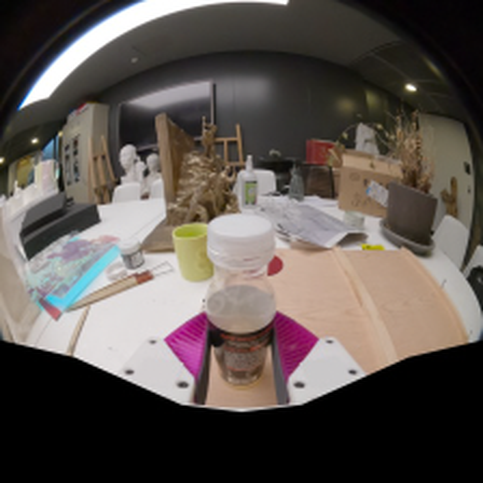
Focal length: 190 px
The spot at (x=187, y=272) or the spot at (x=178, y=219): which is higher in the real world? spot at (x=178, y=219)
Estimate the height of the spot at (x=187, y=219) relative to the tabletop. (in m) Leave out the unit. 0.05
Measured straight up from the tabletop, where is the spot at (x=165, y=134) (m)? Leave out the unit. 0.32
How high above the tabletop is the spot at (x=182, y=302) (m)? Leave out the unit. 0.00
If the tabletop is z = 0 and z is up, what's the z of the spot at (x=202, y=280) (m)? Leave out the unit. 0.00
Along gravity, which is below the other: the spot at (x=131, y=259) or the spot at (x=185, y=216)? spot at (x=131, y=259)
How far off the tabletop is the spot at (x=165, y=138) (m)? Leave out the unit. 0.30
